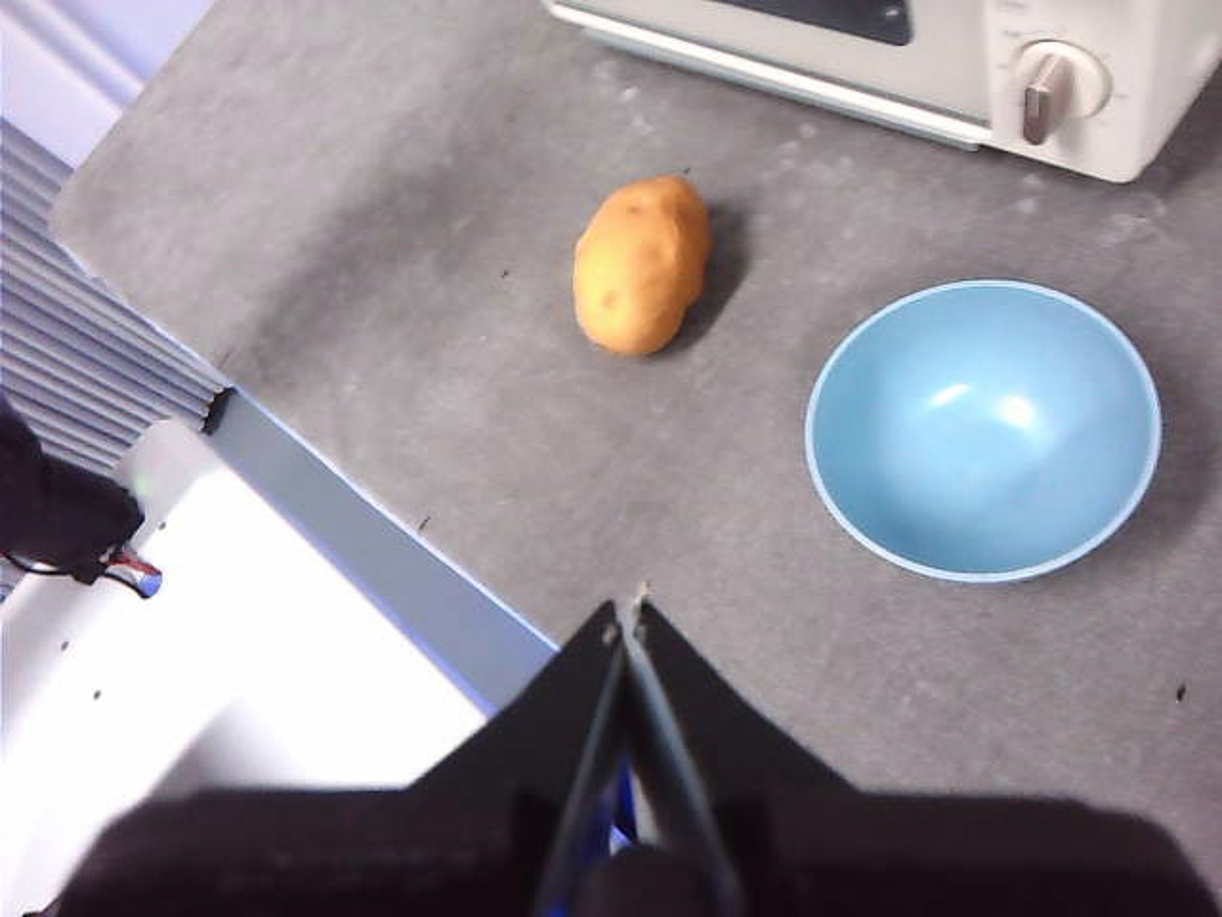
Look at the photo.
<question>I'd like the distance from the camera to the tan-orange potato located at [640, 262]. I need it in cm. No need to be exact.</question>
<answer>Around 42 centimeters</answer>
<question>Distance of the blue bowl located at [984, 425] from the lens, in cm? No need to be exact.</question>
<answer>Around 37 centimeters</answer>
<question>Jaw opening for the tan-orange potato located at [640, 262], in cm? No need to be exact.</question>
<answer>Around 7 centimeters</answer>
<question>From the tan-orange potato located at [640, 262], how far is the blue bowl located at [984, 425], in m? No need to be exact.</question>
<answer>Around 0.17 meters</answer>
